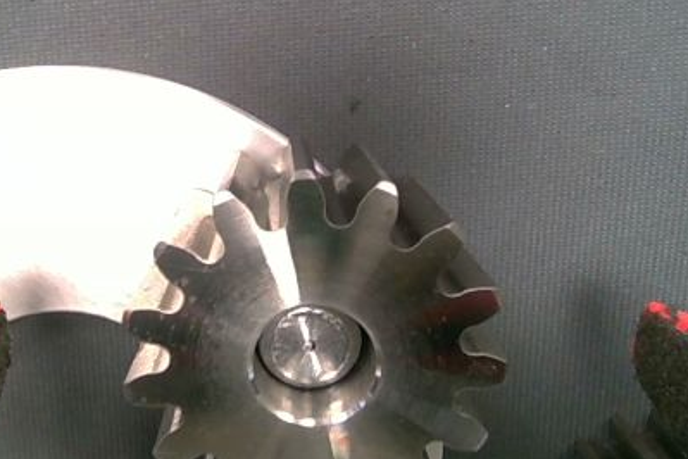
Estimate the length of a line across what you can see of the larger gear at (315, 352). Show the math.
Actual span ≈ 4.5 cm
Edge pixels: (199, 456), (456, 228)
Span in pixels = √((456 − 199)² + (456 − 228)²) = 344 px
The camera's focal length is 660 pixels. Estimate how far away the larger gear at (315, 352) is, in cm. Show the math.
Distance from the camera = focal length × actual span ÷ span in pixels = 660 × 4.5 ÷ 344 = 8.6 cm
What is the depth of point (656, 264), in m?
0.12
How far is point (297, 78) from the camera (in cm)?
11.5
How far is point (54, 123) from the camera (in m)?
0.11
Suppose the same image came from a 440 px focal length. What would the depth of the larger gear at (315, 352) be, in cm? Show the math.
Distance from the camera = focal length × actual span ÷ span in pixels = 440 × 4.5 ÷ 344 = 5.8 cm
